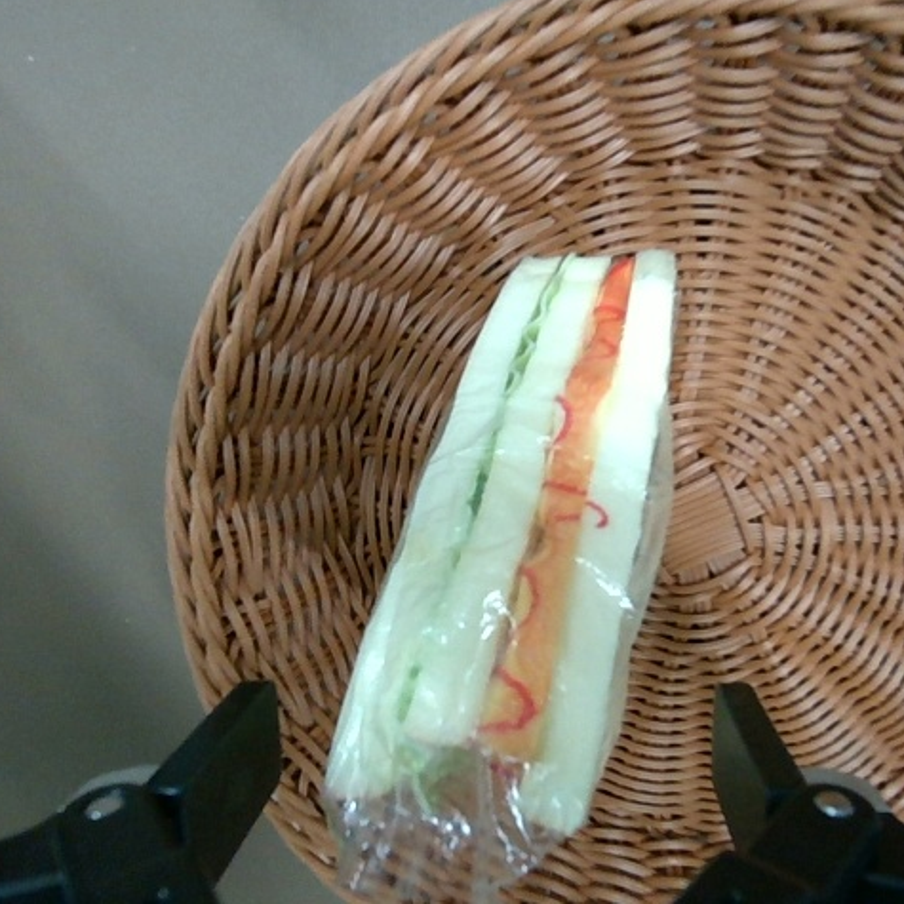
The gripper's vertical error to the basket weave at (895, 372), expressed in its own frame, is 7 centimetres up.
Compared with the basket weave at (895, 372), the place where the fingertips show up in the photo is lower.
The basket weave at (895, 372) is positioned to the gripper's right.
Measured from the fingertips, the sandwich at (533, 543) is 4 centimetres away.
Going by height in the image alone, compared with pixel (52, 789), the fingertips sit higher.
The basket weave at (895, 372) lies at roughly 22 centimetres from the camera.
